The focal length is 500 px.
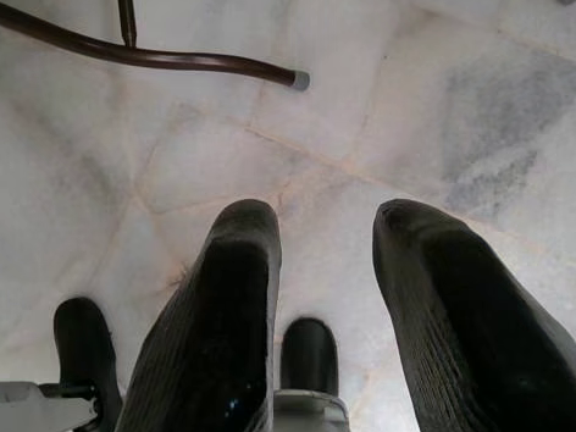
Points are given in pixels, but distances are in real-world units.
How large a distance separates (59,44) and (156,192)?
241 mm

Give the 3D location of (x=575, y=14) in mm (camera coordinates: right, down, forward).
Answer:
(394, -277, 675)

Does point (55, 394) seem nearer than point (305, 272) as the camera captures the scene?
Yes

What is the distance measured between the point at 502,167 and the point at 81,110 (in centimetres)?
59.8

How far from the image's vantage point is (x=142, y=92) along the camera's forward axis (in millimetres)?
703

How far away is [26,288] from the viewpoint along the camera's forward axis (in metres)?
0.686

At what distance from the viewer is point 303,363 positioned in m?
0.613

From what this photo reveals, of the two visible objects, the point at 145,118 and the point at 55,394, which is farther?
the point at 145,118

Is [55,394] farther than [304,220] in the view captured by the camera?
No

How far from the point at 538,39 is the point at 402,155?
24.8cm

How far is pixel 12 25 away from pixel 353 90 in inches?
16.80

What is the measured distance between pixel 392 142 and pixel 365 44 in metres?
0.148

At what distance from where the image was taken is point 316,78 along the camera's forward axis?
0.690 meters

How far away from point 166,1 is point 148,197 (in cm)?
29.9

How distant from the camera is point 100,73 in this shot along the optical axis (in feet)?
2.334

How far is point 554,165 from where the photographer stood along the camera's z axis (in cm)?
65.5

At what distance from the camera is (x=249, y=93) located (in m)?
0.693

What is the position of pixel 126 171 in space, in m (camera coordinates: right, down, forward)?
(-0.232, -0.064, 0.692)

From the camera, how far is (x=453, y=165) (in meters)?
0.664

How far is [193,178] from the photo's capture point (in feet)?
2.246

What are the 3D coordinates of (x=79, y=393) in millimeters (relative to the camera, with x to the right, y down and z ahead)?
(-240, 205, 567)
